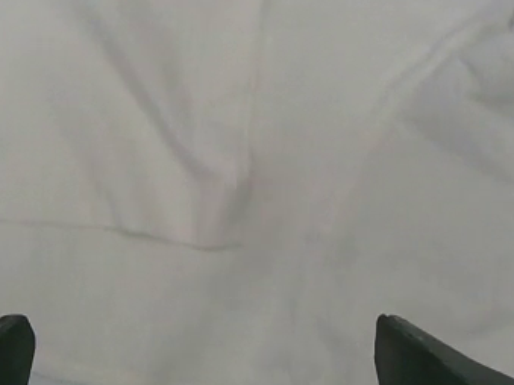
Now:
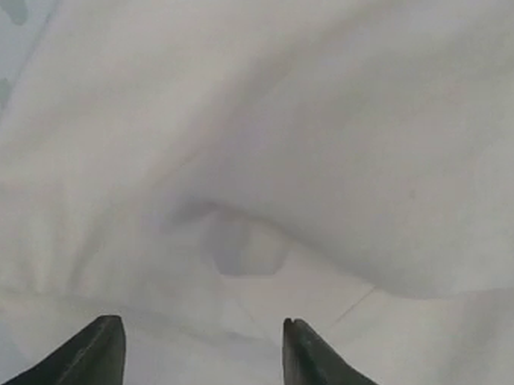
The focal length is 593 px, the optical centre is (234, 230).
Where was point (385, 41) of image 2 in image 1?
[98, 94]
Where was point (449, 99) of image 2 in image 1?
[142, 122]
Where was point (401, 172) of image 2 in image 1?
[120, 171]
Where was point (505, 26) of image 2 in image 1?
[166, 77]
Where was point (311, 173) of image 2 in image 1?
[63, 179]
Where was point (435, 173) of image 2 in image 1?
[142, 169]
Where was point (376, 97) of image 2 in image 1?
[98, 126]
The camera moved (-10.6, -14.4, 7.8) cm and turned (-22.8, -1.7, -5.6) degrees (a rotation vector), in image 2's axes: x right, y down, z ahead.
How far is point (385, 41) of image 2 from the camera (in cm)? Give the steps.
Match in image 1: (98, 94)
Lens distortion: small
Without the rotation = (98, 94) rotated by (22.8, 1.7, 5.6) degrees = (121, -210)
Disparity in x = 121 − 385 = -264 px
Pixels from centre = 121 − 234 = -113 px
Depth = (focal length × move right − pixels from centre × move ahead) ÷ disparity = (593 × (-10.6) − (-113) × 7.8) ÷ (-264) = (-6285.8 − (-881.4)) ÷ (-264) = -5404.4 ÷ (-264) = 20.5 cm
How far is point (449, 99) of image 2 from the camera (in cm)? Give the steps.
Match in image 1: (142, 122)
Lens distortion: small
Without the rotation = (142, 122) rotated by (22.8, 1.7, 5.6) degrees = (171, -165)
Disparity in x = 171 − 449 = -278 px
Pixels from centre = 171 − 234 = -63 px
Depth = (focal length × move right − pixels from centre × move ahead) ÷ disparity = (593 × (-10.6) − (-63) × 7.8) ÷ (-278) = (-6285.8 − (-491.4)) ÷ (-278) = -5794.4 ÷ (-278) = 20.8 cm
